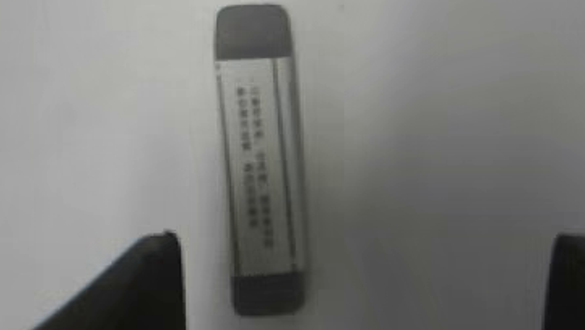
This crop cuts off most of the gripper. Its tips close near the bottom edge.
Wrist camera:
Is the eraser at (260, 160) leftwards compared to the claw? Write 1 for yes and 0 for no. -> 1
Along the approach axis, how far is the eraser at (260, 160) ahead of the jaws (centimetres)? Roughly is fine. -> 5 centimetres
